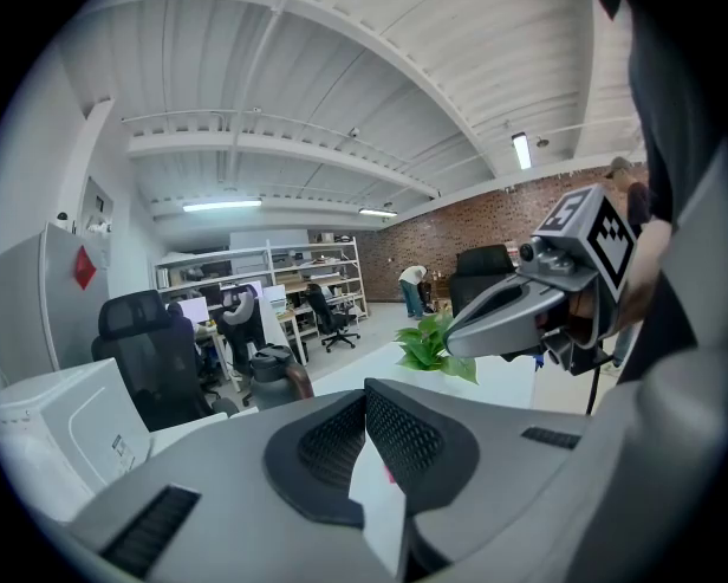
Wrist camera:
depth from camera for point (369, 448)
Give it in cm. 29.6
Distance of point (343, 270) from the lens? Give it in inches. 168.4
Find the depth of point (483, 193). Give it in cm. 336.0
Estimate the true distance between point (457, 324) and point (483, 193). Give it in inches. 187.6
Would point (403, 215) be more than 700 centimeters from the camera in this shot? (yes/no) no
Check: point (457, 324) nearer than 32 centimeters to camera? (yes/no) yes
